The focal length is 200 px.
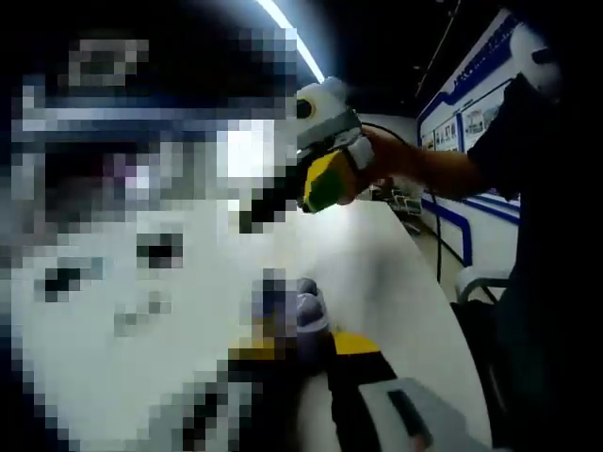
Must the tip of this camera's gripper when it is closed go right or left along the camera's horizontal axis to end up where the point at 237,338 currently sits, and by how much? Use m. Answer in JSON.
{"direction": "left", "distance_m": 0.043}

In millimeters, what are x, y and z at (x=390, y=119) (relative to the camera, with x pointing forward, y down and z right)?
(3463, -2499, 1782)

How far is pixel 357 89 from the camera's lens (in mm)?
3037

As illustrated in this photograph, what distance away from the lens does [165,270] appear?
0.20 meters

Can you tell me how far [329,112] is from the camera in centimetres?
16.5

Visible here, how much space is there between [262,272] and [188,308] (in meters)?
0.09

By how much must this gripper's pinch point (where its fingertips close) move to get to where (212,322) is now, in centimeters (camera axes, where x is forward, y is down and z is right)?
(0.2, 1.4, -6.8)

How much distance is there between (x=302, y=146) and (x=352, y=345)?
0.19 metres

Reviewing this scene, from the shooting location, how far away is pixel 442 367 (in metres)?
0.08

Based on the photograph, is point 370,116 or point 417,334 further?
point 370,116

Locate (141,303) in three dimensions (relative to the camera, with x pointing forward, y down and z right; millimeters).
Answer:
(130, 63, -154)

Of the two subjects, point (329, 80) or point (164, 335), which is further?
point (329, 80)

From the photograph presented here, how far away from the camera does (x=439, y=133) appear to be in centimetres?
233.4

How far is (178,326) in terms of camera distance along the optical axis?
11.5cm

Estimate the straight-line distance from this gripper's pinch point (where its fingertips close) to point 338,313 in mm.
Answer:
34

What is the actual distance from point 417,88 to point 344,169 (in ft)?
13.33

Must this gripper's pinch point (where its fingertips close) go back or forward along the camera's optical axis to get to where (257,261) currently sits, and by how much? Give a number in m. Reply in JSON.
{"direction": "forward", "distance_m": 0.111}

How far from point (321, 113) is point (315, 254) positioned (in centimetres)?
16.8

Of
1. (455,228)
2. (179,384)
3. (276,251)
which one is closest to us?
(179,384)

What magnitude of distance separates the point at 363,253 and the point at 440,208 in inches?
114.82

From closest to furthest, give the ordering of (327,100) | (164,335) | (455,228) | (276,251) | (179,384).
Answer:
1. (179,384)
2. (164,335)
3. (327,100)
4. (276,251)
5. (455,228)

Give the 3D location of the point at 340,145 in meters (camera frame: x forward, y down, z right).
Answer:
(0.153, -0.076, 0.028)

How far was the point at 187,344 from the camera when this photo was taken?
101mm

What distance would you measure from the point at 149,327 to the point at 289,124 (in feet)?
0.75

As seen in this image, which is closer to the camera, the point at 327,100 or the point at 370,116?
the point at 327,100

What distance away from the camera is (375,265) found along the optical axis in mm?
223

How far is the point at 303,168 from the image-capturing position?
0.18 meters
